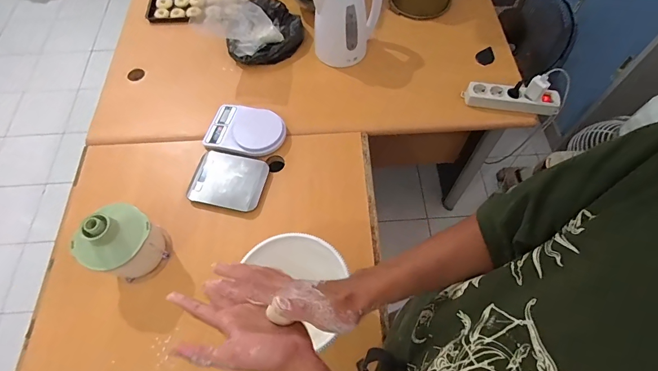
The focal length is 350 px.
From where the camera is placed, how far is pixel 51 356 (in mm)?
705

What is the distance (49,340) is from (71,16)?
7.354 ft

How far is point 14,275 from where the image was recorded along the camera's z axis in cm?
145.4

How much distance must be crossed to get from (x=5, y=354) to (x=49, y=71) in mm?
1521

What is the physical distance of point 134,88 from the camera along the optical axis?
101.2 centimetres

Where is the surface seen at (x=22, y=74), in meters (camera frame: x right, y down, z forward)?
(-1.735, -0.624, 2.052)

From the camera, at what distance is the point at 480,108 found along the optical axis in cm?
95.4

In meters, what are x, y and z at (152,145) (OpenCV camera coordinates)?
(-0.450, -0.102, 0.916)

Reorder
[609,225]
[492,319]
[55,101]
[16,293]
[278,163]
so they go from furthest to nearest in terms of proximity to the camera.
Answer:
1. [55,101]
2. [16,293]
3. [278,163]
4. [492,319]
5. [609,225]

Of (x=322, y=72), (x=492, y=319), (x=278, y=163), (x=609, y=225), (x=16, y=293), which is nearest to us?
(x=609, y=225)

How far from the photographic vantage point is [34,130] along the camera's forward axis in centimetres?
176.9

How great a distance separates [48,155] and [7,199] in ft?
1.679

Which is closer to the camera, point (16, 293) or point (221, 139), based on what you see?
point (221, 139)

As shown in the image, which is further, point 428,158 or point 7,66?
point 7,66

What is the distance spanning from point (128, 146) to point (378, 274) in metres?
0.780

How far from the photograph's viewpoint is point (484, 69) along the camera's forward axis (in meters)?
1.031

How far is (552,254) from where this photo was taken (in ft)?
0.946

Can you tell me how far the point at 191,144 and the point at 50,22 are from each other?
79.46 inches

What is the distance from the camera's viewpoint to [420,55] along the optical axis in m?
1.050

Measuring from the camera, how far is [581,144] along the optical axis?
1.240 metres

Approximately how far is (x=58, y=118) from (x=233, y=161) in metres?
1.479

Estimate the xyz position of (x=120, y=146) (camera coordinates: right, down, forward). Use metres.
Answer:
(-0.523, -0.097, 0.903)
